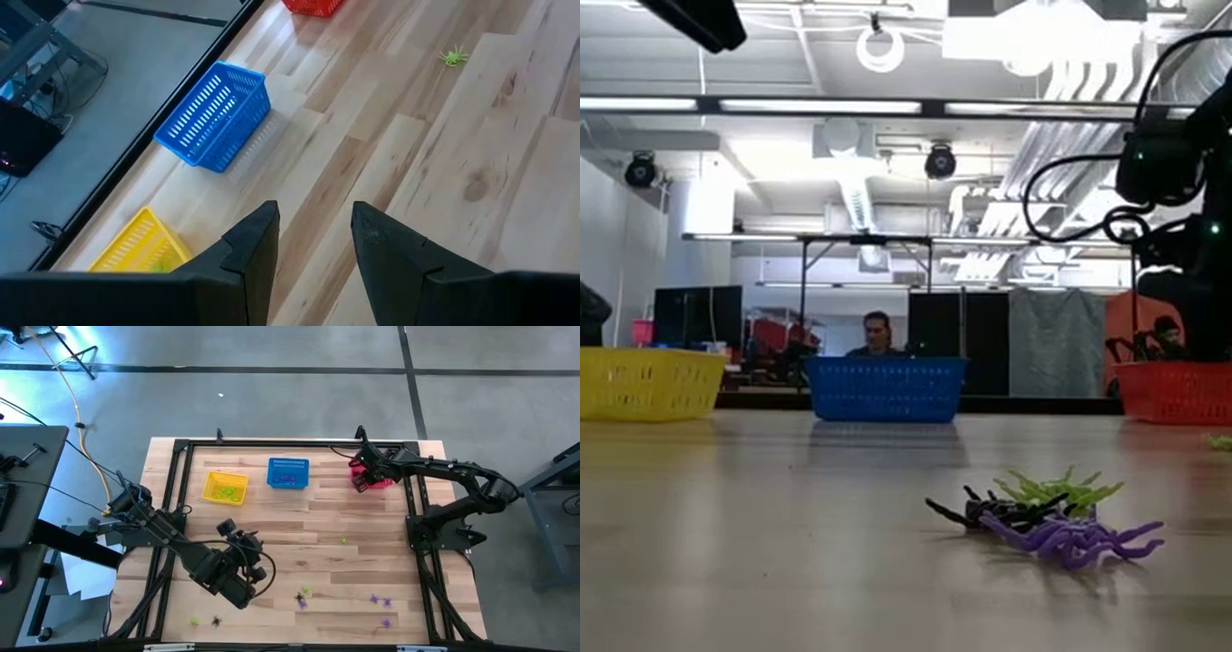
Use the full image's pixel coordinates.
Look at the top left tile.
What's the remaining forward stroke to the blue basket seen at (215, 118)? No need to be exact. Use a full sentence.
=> The approach-axis offset between the TCP and the blue basket seen at (215, 118) is 0.38 m.
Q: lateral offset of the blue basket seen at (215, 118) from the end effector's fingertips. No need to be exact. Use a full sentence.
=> Compared with the fingertips, the blue basket seen at (215, 118) sits off to the side by 0.13 m to the left.
